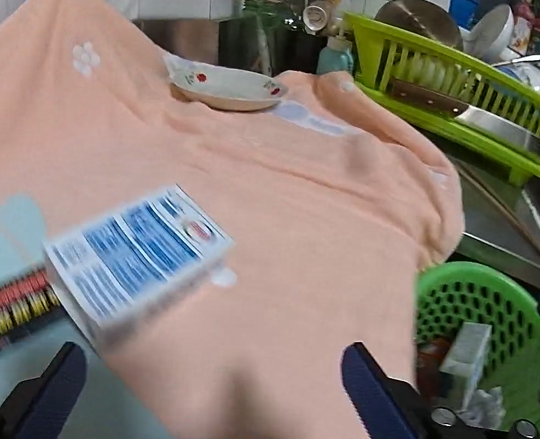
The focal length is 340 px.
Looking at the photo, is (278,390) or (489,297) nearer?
(278,390)

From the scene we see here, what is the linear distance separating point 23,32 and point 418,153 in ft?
1.81

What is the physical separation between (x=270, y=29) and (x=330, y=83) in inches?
7.93

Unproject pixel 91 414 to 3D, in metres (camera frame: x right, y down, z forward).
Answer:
(-0.097, 0.109, 0.146)

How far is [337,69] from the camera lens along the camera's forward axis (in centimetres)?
56.2

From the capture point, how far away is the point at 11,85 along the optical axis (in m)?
0.29

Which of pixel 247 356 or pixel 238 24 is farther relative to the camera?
pixel 238 24

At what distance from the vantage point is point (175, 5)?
56.1cm

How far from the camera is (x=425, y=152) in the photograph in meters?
0.44

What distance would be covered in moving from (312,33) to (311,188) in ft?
1.41

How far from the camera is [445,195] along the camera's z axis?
39.2cm

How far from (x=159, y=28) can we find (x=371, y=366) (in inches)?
27.92

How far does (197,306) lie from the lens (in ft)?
0.72

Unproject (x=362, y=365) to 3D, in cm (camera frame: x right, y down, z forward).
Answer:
(3.2, 4.6, 10.1)

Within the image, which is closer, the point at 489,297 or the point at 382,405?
the point at 382,405

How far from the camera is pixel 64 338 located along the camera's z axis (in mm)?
178

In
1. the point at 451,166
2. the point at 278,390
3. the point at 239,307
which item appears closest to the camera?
the point at 278,390

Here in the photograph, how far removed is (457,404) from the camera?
1.003ft

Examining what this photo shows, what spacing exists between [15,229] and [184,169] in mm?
179

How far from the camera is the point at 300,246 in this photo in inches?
10.91

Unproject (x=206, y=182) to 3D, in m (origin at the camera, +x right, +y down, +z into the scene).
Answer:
(-0.061, -0.037, 0.325)

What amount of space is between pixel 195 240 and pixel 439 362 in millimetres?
334

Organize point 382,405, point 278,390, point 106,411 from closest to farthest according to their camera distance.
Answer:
point 382,405
point 106,411
point 278,390
